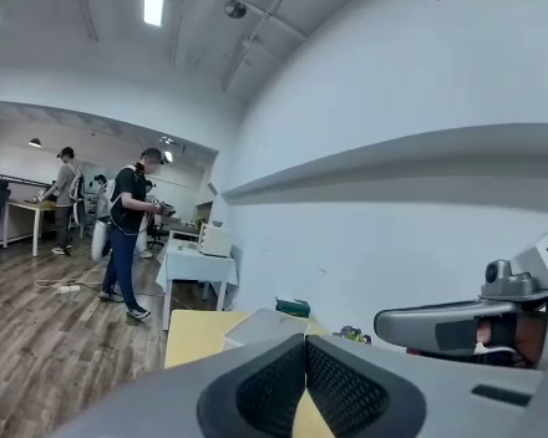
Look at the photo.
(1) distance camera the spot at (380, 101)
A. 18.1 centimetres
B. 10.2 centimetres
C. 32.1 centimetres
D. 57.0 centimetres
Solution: D. 57.0 centimetres
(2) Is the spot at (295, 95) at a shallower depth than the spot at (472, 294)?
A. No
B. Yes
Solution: A. No
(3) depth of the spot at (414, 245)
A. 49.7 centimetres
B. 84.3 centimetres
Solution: A. 49.7 centimetres
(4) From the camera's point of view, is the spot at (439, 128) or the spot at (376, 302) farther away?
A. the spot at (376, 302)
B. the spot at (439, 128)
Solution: A. the spot at (376, 302)
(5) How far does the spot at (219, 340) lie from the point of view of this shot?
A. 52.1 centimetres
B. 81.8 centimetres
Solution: A. 52.1 centimetres
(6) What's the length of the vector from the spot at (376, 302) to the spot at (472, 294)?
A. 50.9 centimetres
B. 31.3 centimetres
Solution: B. 31.3 centimetres
